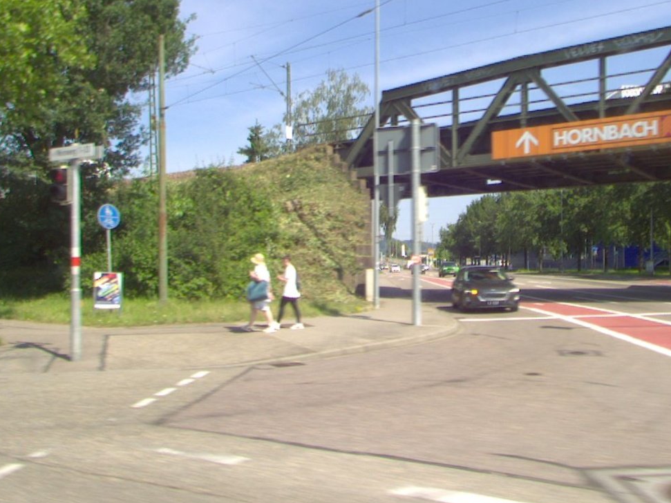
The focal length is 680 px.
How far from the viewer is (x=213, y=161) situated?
26.5m

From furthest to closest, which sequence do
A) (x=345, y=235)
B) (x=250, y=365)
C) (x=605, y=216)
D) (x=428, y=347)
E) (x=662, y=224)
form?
(x=605, y=216) > (x=662, y=224) > (x=345, y=235) > (x=428, y=347) > (x=250, y=365)

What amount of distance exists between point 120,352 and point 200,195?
43.1 ft

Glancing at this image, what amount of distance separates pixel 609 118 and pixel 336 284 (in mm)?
10893

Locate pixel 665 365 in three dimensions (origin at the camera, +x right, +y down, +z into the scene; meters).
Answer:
(4.77, 1.58, 9.53)

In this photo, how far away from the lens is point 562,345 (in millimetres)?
12224

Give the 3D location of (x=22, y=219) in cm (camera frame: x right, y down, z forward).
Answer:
(-1149, -113, 2563)

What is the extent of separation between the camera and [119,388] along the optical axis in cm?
866

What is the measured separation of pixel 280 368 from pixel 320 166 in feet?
65.0

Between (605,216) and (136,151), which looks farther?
(605,216)

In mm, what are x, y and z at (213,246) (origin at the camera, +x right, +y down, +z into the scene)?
(-3837, -160, 21601)

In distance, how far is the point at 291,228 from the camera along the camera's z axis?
83.4 feet

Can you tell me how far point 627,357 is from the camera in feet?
34.2

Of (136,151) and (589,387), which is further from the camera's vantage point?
(136,151)

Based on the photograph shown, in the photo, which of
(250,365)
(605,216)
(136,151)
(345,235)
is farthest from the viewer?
(605,216)

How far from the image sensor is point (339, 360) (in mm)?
11031

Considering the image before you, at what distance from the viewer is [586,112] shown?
24.4 m

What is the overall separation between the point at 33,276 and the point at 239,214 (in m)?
9.21

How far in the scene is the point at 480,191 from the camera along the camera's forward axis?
36.0 metres

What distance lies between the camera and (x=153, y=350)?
475 inches

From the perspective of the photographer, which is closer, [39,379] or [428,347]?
[39,379]

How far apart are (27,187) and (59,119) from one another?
3525mm

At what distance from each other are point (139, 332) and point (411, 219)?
641 centimetres
